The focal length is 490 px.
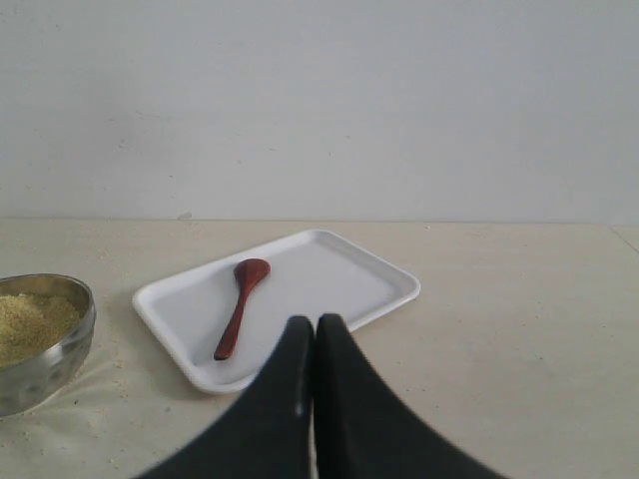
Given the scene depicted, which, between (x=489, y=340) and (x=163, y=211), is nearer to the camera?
(x=489, y=340)

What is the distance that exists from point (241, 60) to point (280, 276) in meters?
0.27

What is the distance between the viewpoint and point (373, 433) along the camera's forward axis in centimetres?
7.0

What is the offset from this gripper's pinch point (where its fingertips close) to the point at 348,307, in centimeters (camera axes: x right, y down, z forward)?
(3.3, 6.0, 38.6)

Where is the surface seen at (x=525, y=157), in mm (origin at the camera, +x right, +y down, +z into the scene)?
(273, -80, 649)

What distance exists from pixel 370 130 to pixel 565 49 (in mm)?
246

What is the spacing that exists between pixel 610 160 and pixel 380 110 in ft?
1.00

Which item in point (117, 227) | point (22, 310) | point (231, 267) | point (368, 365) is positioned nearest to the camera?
point (368, 365)

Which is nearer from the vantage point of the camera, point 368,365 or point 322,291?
point 368,365

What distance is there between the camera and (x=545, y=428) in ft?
1.21

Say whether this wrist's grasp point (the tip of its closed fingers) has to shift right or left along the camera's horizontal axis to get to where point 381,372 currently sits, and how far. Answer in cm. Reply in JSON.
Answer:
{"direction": "right", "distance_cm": 5.6}

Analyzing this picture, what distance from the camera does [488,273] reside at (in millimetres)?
568

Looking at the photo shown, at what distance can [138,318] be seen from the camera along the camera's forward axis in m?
0.50

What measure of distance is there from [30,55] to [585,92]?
69.3 centimetres

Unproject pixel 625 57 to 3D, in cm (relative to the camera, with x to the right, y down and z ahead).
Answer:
(36.5, -19.1, 58.8)

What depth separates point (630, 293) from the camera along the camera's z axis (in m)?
0.53

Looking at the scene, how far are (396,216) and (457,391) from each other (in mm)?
329

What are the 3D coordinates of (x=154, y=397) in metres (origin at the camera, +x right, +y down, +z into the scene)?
(-0.131, 0.144, 0.398)

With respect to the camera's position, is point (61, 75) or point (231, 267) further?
point (61, 75)

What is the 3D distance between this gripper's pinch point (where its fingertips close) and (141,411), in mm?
321

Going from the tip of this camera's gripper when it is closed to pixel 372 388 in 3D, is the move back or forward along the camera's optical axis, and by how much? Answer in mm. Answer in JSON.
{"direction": "back", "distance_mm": 37}

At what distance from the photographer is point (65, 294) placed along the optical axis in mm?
444

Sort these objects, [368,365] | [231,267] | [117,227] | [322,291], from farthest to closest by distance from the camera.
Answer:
[117,227], [231,267], [322,291], [368,365]

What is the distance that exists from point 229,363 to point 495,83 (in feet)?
1.49

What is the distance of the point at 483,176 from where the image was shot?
2.176 feet

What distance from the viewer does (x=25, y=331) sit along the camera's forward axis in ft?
1.36

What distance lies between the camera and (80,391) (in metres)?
0.41
